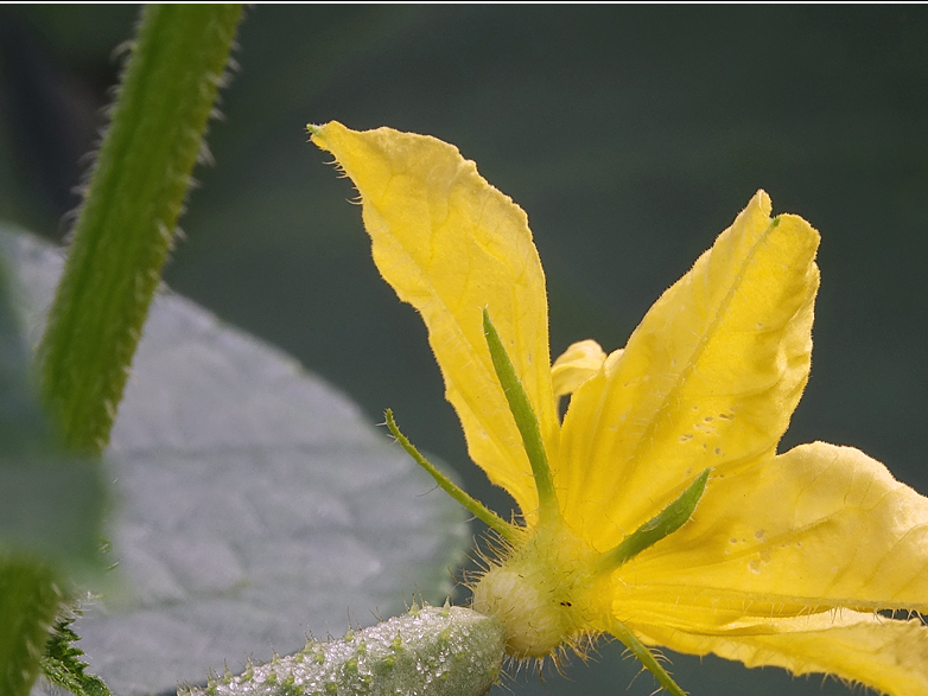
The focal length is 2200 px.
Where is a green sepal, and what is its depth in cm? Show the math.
Position in the image: (658, 525)
Edges: (601, 570), (711, 476)
Size in the image = sqrt((711 - 601)**2 + (570 - 476)**2) = 145 px
Actual size ~ 1.0 cm
Depth = focal length * actual size / size in the image = 2200 * 1.0 / 145 = 15.2 cm
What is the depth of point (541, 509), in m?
0.164
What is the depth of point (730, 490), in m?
0.157
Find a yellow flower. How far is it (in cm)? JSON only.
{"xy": [671, 451], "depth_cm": 15.7}
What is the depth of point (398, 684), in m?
0.145
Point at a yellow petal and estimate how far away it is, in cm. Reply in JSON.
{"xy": [820, 549], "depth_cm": 15.5}
